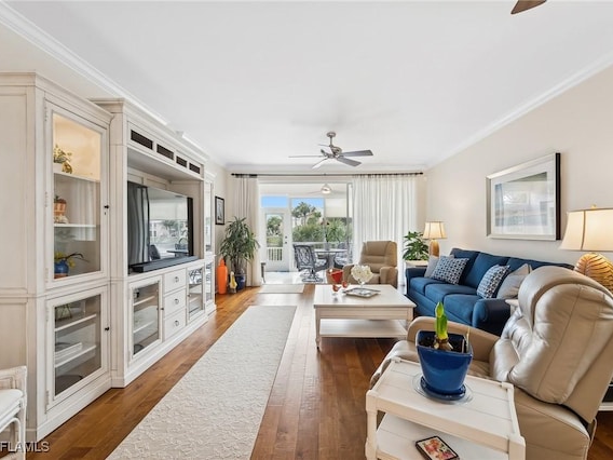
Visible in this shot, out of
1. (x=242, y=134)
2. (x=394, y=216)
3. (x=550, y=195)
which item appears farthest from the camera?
(x=394, y=216)

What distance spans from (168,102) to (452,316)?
3751 mm

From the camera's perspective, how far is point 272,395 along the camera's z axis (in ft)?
7.37

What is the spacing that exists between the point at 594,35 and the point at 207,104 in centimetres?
336

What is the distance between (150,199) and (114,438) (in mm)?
1981

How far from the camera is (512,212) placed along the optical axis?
3475 millimetres

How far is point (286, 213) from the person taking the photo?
870 centimetres

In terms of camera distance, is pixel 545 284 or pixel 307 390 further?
pixel 307 390

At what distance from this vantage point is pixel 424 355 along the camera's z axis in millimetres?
1162

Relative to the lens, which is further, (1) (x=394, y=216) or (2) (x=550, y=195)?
(1) (x=394, y=216)

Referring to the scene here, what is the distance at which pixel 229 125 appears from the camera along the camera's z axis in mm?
4007

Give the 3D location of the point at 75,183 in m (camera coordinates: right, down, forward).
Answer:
(-1.64, -0.33, 2.22)

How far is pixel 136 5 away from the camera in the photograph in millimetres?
1899

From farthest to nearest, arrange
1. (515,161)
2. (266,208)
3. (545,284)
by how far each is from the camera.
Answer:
(266,208)
(515,161)
(545,284)

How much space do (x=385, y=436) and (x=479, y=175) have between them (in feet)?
13.4

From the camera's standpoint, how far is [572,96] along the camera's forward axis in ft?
8.60

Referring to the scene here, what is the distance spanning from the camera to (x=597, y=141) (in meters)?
2.40

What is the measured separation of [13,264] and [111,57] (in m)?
1.69

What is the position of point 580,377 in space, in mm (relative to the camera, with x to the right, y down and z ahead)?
(1048, 564, 1105)

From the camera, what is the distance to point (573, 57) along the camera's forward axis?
7.60 ft

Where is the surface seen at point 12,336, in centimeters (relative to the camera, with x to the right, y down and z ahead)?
(-170, 62, 183)

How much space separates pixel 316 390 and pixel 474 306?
157cm

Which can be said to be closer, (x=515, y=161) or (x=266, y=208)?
(x=515, y=161)
